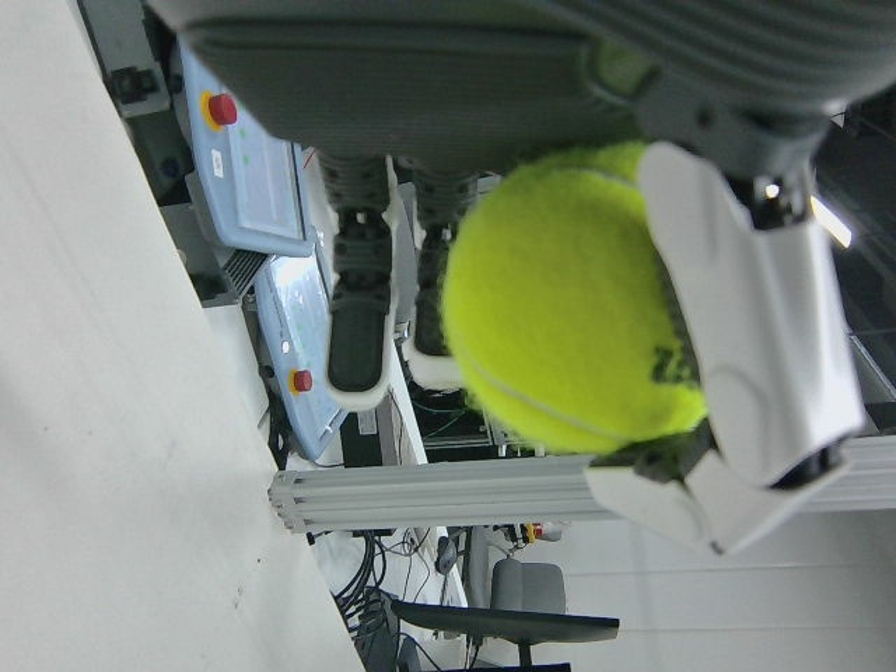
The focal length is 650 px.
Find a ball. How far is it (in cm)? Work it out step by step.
Location: (574, 300)
Opposite edges: (526, 167), (594, 452)
Apparent span = sqrt((594 - 526)**2 + (452 - 167)**2) = 293 px
Physical span ~ 5.0 cm
Distance = focal length * physical span / apparent span = 650 * 5.0 / 293 = 11.1 cm
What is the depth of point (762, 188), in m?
0.077
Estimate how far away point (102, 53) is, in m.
0.592
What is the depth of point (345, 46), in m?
0.080
